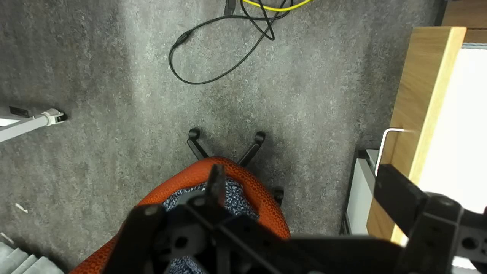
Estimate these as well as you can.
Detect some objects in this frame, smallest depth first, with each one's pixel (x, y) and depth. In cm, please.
wooden drawer: [432, 52], 42.0 cm
orange office chair: [266, 206], 95.6 cm
black cable: [263, 25], 122.7 cm
white metal stand: [10, 127], 135.8 cm

